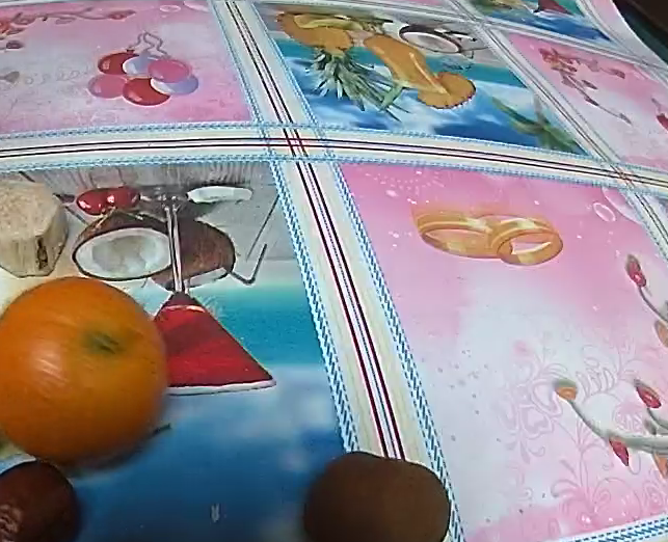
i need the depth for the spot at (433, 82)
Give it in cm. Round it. It's 27 centimeters away.
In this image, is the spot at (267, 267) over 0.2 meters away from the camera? No.
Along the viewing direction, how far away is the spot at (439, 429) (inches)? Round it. Approximately 6 inches.
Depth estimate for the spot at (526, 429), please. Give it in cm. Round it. I'd say 15 centimeters.
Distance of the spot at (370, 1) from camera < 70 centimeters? Yes.
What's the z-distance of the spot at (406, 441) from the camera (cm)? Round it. It's roughly 14 centimeters from the lens.
